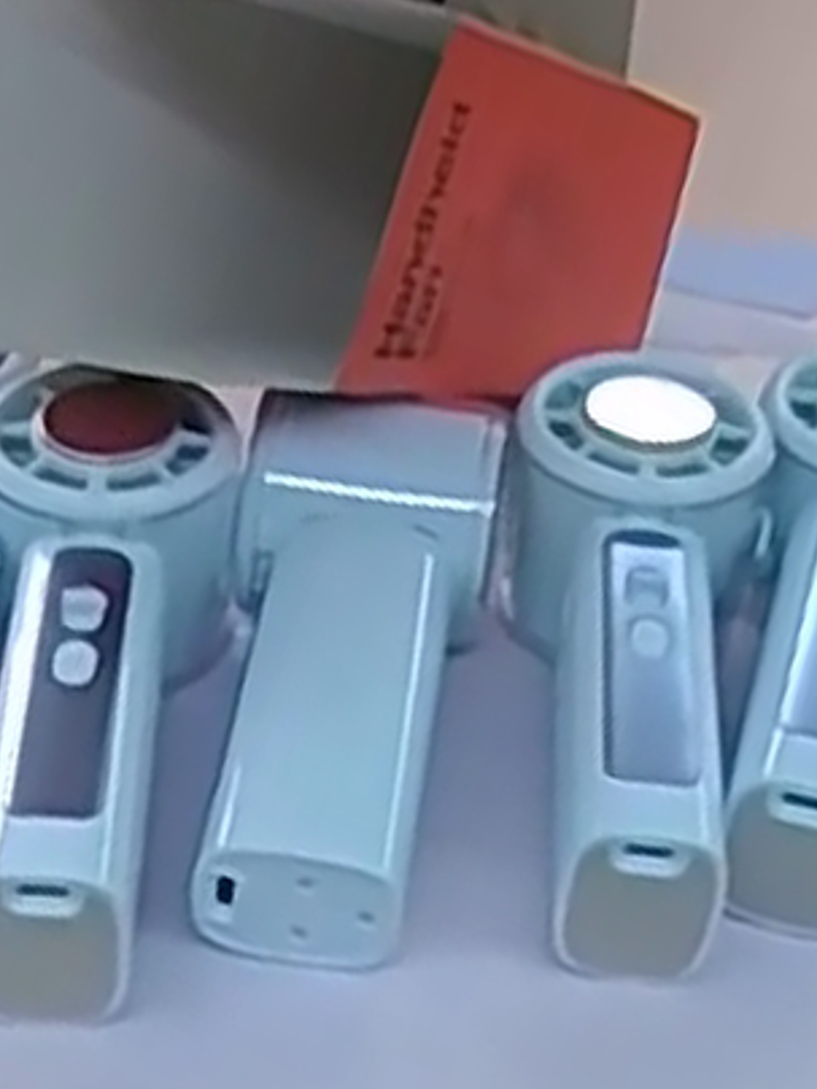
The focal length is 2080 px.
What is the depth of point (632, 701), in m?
0.425
